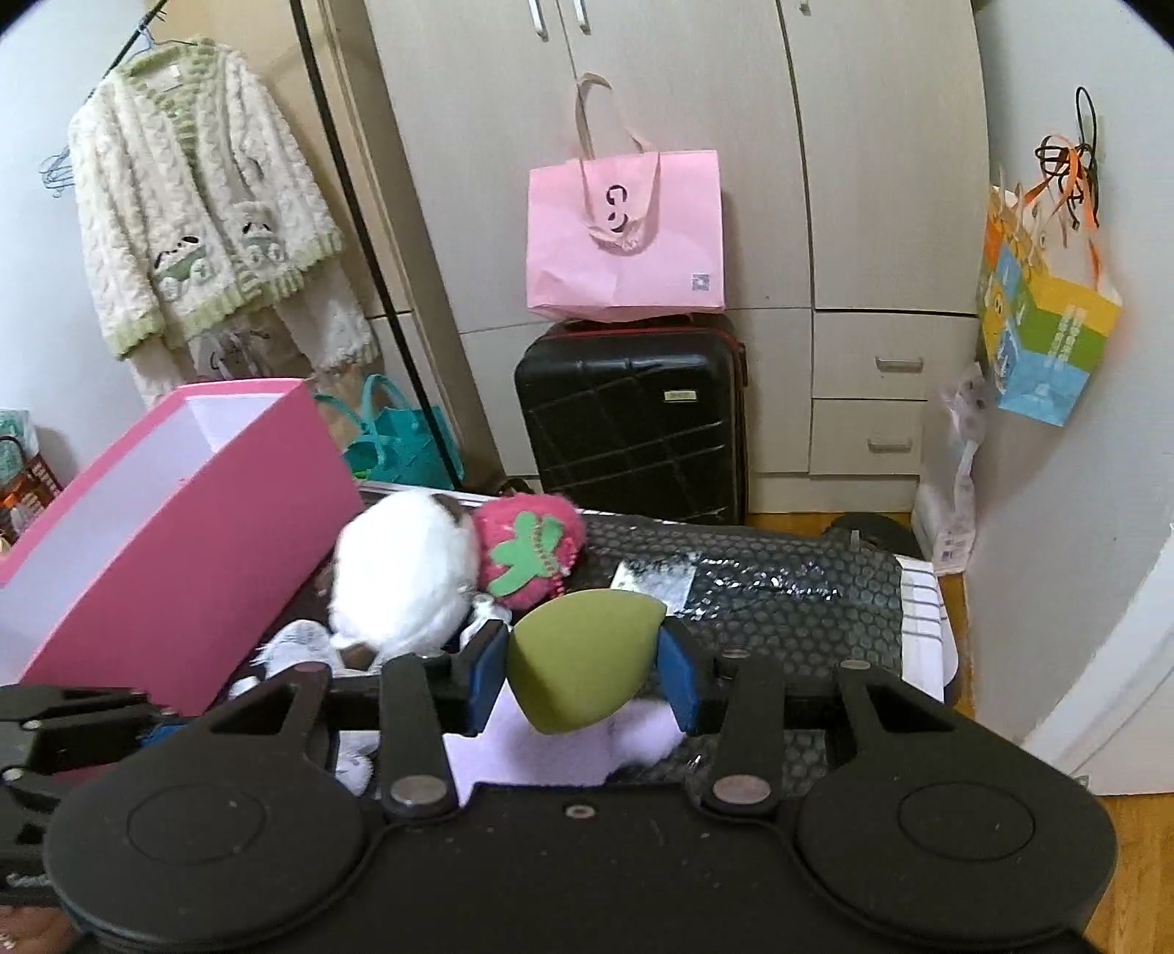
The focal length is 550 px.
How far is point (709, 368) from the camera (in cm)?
76.8
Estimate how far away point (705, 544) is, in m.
0.280
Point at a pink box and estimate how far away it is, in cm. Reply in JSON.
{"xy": [156, 571], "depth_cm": 22.4}
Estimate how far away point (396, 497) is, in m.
0.255
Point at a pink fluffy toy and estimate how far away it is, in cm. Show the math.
Location: (532, 538)
Opposite edges: (481, 556), (580, 548)
Size in the image = √((580 - 481)² + (556 - 548)²) = 99 px
Real size ≈ 5.1 cm
Distance = focal length × real size / size in the image = 550 × 5.1 / 99 = 28.3 cm
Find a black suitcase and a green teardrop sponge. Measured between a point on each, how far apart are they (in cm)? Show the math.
Black suitcase: pixel (633, 412), depth ≈ 83.5 cm
Green teardrop sponge: pixel (580, 657), depth ≈ 13.9 cm
Difference across the image ≈ 20.6 cm
Depth difference = 83.5 - 13.9 = 69.6 cm
Distance = √(difference across the image² + depth difference²) = √(20.6² + 69.6²) = 72.6 cm
